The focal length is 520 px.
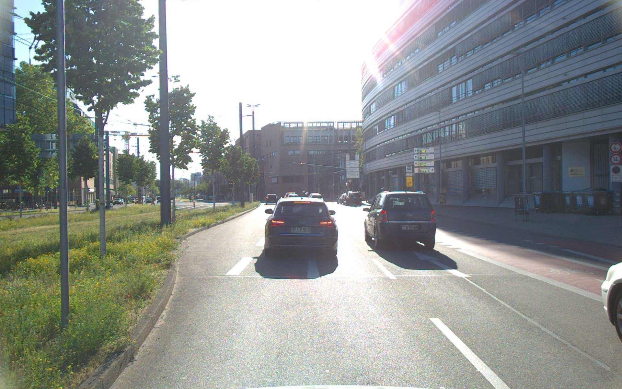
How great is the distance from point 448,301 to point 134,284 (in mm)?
4595

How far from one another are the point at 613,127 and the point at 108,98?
26.9 metres

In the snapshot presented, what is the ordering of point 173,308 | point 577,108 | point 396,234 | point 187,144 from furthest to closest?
point 577,108, point 187,144, point 396,234, point 173,308

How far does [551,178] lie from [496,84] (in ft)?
29.6

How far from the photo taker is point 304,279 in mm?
9633

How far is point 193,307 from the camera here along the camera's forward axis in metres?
7.12

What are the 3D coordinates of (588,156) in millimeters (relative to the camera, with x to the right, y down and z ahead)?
(17749, -2168, 34112)

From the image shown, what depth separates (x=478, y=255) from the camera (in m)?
13.6

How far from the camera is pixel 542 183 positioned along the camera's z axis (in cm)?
3667

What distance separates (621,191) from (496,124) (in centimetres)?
985

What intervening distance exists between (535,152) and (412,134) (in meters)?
21.3

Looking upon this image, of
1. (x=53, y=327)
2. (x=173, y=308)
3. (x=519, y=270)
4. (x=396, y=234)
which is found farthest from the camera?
(x=396, y=234)

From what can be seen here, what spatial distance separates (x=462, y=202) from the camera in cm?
4699

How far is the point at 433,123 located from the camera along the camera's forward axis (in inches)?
2039

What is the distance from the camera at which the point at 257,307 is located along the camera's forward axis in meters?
7.23

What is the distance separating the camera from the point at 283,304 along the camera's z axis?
24.3 feet

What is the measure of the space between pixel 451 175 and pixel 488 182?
7.24 meters

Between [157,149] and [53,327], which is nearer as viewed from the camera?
[53,327]

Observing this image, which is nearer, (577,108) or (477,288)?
(477,288)

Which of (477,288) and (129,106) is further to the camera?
(129,106)

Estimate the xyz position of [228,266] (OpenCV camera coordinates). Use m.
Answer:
(-1.87, 1.54, 11.15)

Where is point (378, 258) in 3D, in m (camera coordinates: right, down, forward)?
(1.54, 1.57, 12.92)

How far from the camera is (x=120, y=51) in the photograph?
10.5 meters
